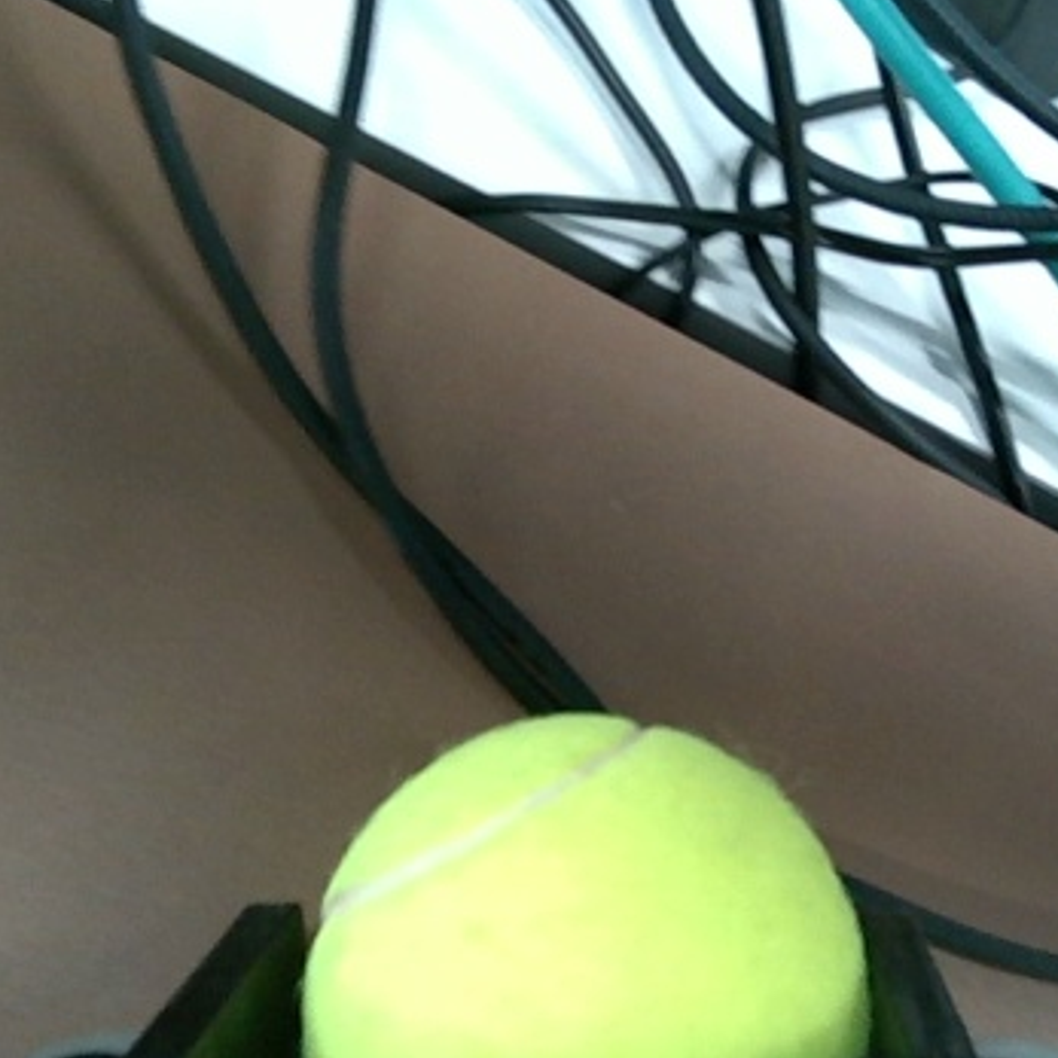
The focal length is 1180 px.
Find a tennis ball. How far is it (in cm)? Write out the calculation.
Location: (586, 995)
Opposite edges: (306, 984), (864, 984)
Apparent size = 864 - 306 = 558 px
Physical size ≈ 6.2 cm
Distance = focal length · physical size / apparent size = 1180 · 6.2 / 558 = 13.1 cm
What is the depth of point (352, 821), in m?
0.172
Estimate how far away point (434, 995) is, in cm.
12.1
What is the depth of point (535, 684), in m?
0.185
